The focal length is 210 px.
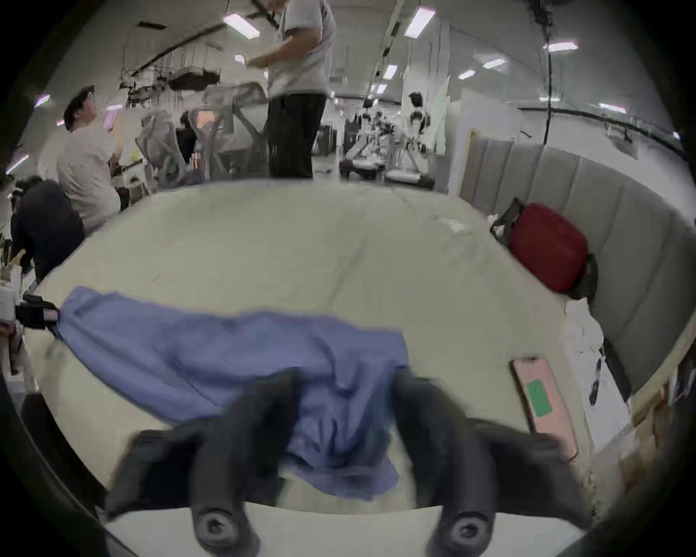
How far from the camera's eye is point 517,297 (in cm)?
30.2

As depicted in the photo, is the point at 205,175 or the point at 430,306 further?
the point at 205,175

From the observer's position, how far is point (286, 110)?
2.338 feet

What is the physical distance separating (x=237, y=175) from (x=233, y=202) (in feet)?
2.073

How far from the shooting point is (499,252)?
44.1 centimetres

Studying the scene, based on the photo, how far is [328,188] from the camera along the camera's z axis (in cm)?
77.2

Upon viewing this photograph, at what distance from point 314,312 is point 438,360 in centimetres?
15.8

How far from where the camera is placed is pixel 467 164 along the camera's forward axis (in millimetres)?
812

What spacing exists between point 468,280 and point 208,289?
17.04 inches

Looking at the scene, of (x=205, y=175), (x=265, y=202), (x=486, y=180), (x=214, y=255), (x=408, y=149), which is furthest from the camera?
(x=408, y=149)

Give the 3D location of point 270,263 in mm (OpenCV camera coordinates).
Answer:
(-129, -26, 327)

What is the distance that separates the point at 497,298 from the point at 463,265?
10.0cm

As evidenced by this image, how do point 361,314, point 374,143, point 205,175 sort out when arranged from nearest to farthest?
point 361,314 < point 205,175 < point 374,143

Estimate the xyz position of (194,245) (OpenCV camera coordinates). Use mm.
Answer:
(-330, -71, 360)

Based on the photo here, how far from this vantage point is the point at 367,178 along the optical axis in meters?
3.375

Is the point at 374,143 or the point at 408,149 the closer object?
the point at 408,149

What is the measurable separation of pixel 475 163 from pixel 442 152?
2.602 m

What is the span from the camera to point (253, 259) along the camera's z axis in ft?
1.097

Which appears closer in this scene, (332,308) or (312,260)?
(332,308)

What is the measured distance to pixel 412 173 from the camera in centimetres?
261.0

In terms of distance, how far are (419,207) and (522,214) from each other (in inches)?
13.46

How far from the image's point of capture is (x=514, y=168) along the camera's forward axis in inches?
19.91

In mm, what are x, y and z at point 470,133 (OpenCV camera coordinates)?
(612, -722, 742)
